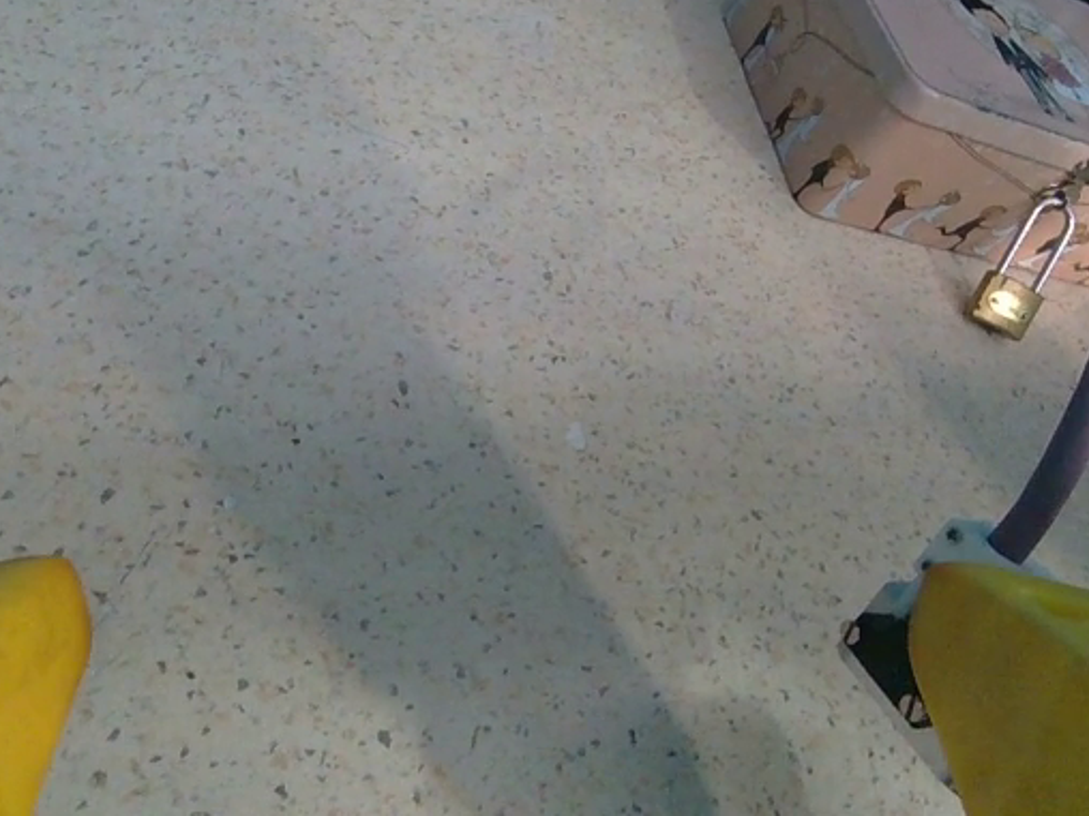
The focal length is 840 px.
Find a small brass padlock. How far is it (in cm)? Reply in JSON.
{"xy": [1006, 303], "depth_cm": 41.7}
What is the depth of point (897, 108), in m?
0.377
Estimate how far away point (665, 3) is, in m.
0.505
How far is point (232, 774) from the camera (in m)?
0.196
